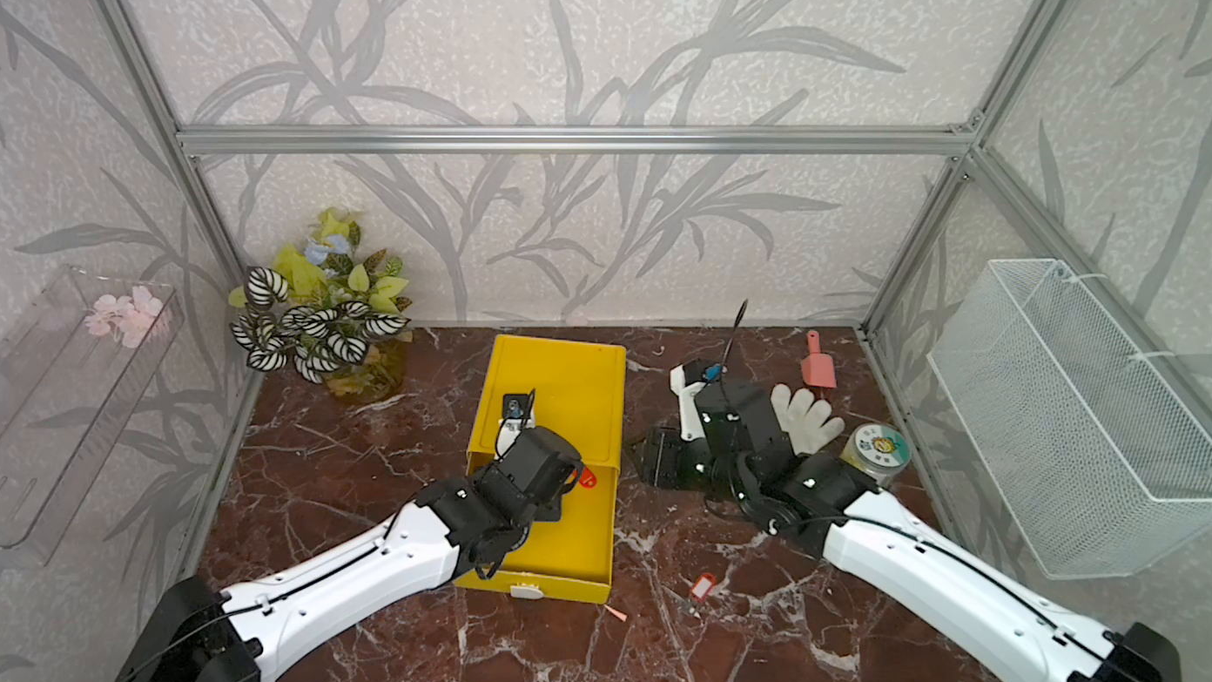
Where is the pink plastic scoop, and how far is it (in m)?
(819, 372), 1.132 m
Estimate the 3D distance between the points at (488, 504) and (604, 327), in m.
0.69
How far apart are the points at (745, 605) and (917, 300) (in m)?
0.65
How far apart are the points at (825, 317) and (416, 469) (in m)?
0.85
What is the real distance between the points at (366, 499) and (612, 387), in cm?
43.3
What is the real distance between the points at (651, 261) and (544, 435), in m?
0.63
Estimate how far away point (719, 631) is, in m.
0.87
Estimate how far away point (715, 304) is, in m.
1.25
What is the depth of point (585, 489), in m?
0.83
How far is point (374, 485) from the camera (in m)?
1.01
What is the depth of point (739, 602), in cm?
89.4
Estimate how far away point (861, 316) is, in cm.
126.0
